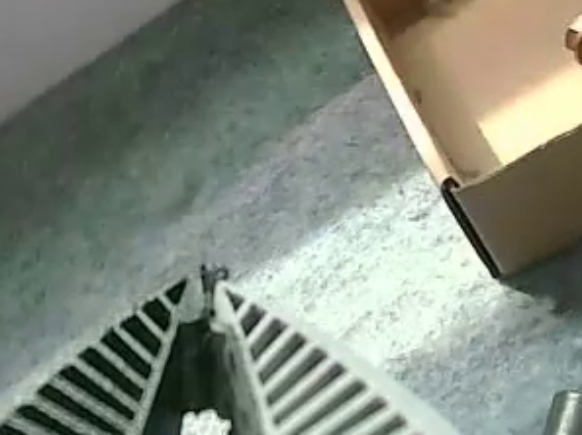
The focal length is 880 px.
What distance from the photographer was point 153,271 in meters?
0.373

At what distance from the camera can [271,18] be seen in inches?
17.32

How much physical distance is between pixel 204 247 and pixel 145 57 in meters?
0.158

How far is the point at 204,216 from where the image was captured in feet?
1.235

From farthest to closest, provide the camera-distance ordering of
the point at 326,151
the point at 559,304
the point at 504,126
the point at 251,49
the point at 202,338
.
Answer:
1. the point at 251,49
2. the point at 326,151
3. the point at 504,126
4. the point at 559,304
5. the point at 202,338

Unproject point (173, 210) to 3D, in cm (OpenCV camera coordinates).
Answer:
(-5.2, -0.3, 39.0)

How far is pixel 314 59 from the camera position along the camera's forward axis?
403 mm

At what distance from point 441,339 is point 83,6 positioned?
301mm

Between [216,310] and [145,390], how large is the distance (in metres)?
0.022

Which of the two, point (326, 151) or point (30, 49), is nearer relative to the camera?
point (326, 151)

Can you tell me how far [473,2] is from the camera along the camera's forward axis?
36.6 cm

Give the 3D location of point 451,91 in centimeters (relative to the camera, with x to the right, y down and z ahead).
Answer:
(6.2, -4.9, 34.2)

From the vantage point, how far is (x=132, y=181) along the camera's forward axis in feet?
1.373

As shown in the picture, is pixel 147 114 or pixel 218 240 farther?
pixel 147 114

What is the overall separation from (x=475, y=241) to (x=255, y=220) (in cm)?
11.1

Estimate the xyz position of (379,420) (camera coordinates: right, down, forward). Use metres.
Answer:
(0.009, 0.021, 0.096)

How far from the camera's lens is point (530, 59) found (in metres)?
0.332

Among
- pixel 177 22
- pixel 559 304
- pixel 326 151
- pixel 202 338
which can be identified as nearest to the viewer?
pixel 202 338

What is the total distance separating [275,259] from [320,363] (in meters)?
0.232

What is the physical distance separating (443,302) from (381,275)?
27mm

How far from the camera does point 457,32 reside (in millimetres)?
360

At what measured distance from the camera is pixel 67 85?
0.503 m

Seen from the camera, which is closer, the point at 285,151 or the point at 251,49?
the point at 285,151
